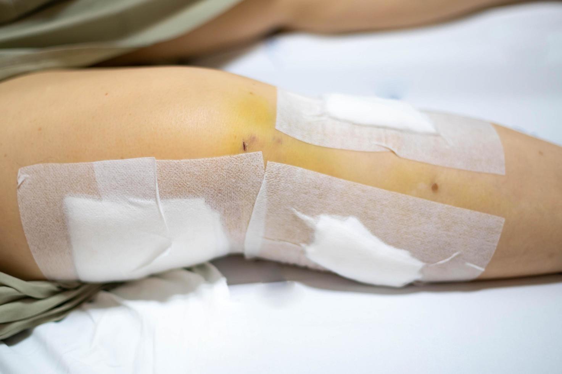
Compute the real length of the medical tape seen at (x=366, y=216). about 19.0 centimeters
